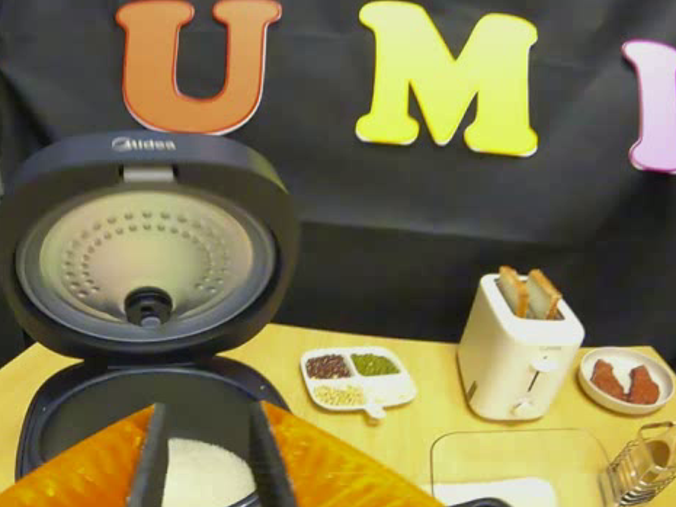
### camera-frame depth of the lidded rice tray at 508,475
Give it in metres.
0.484m

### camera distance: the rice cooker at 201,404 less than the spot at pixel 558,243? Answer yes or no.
yes

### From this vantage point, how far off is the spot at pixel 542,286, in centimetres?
63.1cm

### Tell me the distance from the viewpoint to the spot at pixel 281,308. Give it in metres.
0.914m

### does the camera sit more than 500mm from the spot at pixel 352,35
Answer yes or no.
yes

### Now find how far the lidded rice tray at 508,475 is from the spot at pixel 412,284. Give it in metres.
0.482m

